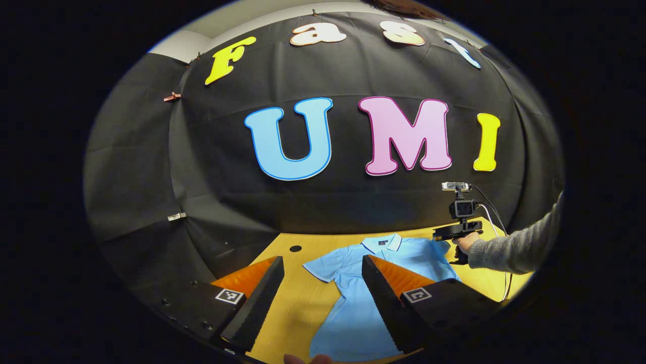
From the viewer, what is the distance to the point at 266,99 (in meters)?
0.497

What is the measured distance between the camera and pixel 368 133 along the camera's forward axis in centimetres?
51.2

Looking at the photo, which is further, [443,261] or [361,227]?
[361,227]

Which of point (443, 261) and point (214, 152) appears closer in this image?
point (443, 261)

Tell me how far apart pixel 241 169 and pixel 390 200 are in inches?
24.38

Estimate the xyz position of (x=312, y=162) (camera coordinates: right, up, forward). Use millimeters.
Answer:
(-34, 92, 566)

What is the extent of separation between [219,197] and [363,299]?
2.452 ft

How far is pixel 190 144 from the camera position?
55.4 cm

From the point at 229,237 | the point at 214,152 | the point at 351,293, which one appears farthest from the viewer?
the point at 229,237

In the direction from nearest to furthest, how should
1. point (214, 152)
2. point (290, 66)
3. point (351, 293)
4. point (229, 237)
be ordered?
point (351, 293), point (290, 66), point (214, 152), point (229, 237)

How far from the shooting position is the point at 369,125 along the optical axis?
501 millimetres

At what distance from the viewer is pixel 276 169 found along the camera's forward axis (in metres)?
0.588

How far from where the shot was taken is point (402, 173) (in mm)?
546

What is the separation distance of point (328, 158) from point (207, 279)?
915 mm

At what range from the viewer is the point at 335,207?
642 millimetres

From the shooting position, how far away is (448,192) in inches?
21.15

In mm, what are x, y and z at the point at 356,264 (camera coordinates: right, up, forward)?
(123, -322, 507)

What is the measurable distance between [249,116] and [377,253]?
767 mm

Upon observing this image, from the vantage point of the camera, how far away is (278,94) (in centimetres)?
48.7

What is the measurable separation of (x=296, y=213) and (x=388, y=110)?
58.7 cm

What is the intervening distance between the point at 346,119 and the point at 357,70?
0.753ft

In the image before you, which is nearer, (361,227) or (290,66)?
(290,66)

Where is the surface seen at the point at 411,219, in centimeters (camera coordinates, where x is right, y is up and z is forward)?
(39.2, -17.0, 61.8)
